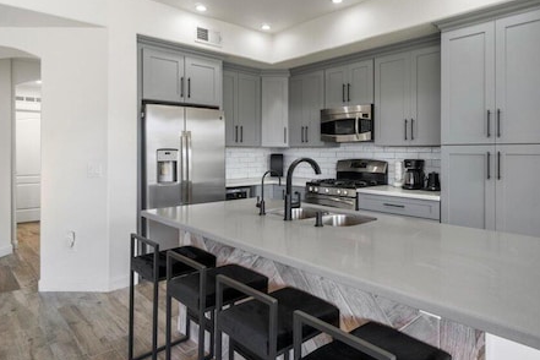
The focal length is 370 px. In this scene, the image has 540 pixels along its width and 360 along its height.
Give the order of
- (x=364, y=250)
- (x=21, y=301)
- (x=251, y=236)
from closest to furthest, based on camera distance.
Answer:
(x=364, y=250)
(x=251, y=236)
(x=21, y=301)

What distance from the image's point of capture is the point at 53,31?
11.8 feet

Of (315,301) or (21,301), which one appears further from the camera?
(21,301)

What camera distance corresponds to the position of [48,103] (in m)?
3.66

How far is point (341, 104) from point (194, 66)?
1.75 meters

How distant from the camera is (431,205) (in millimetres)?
3205

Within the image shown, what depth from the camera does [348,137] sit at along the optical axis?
4.13 meters

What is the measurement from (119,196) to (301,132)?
7.55 feet

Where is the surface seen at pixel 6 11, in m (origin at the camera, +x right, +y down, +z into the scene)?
(-2.16, -1.40, 3.22)

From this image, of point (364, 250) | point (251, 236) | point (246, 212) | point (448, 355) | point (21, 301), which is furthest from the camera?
point (21, 301)

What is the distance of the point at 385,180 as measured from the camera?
13.7 feet

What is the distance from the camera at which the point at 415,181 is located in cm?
371

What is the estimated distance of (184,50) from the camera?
13.5ft

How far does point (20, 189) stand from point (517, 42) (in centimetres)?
775

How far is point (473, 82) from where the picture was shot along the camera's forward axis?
2.83m

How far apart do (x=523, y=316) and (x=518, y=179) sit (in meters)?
2.21

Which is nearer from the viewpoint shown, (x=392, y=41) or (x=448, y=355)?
(x=448, y=355)

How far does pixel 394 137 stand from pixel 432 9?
4.34 ft

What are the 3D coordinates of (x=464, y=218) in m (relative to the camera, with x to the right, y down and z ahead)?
(1.65, 0.33, 2.95)

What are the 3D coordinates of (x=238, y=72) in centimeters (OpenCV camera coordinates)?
(-40, -142, 484)

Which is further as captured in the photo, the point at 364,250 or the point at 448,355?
the point at 364,250

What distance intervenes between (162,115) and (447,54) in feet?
9.29

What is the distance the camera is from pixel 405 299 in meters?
1.02
